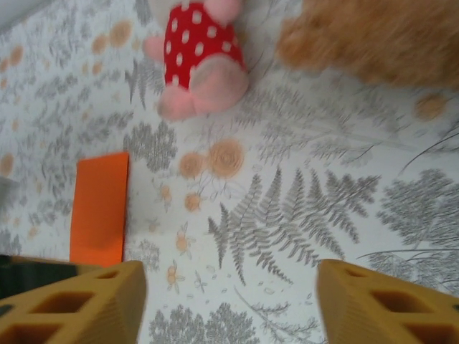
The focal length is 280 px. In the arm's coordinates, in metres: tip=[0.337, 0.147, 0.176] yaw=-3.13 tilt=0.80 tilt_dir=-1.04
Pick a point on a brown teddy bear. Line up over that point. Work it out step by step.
Brown teddy bear: pixel (399, 43)
Spot straight below the gripper: (319, 248)
Offset right in the picture ≈ 0.066 m
Offset up in the picture ≈ 0.120 m
Picture right, in the arm's axes = (cos(yaw), sin(yaw)) = (cos(-3.13), sin(-3.13)) = (-1.000, -0.012)
Picture up, in the arm's axes = (-sin(yaw), cos(yaw)) = (0.012, -1.000)
Move = offset right · picture right + offset up · picture up = 0.066 · (-1.000, -0.012) + 0.120 · (0.012, -1.000) = (-0.065, -0.121) m
Target = tip + move = (0.337, 0.147) + (-0.065, -0.121) = (0.272, 0.026) m
Distance to move = √((-0.065)² + (-0.121)²) = 0.137 m
Lined up to begin with (within 0.02 m)? 0.137 ≥ 0.02, so no
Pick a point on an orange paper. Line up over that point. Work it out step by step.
Orange paper: pixel (101, 188)
Spot straight below the gripper: (319, 248)
Offset right in the picture ≈ -0.260 m
Offset up in the picture ≈ 0.069 m
Picture right, in the arm's axes = (cos(yaw), sin(yaw)) = (cos(-3.13), sin(-3.13)) = (-1.000, -0.012)
Picture up, in the arm's axes = (-sin(yaw), cos(yaw)) = (0.012, -1.000)
Move = offset right · picture right + offset up · picture up = -0.260 · (-1.000, -0.012) + 0.069 · (0.012, -1.000) = (0.261, -0.066) m
Target = tip + move = (0.337, 0.147) + (0.261, -0.066) = (0.598, 0.081) m
Distance to move = √(0.261² + (-0.066)²) = 0.269 m
Lined up to begin with (within 0.02 m)? 0.269 ≥ 0.02, so no
